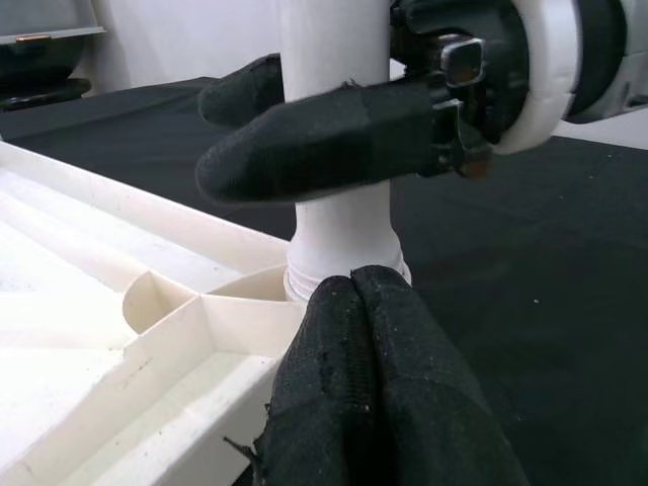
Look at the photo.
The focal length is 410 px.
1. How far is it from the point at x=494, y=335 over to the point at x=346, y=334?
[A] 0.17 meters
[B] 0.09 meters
A
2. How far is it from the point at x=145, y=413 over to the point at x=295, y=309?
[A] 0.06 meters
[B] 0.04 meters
A
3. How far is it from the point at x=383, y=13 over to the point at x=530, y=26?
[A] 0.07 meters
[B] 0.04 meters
B
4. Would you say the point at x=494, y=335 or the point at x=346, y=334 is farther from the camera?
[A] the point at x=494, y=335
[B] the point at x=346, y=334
A
